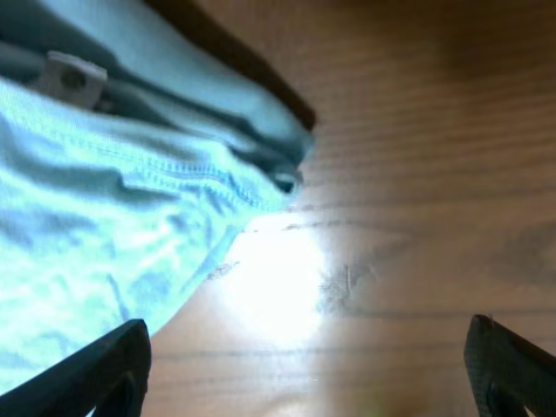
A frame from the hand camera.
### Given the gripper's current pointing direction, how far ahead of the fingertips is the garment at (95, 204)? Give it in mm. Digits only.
80

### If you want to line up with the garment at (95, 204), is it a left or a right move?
left

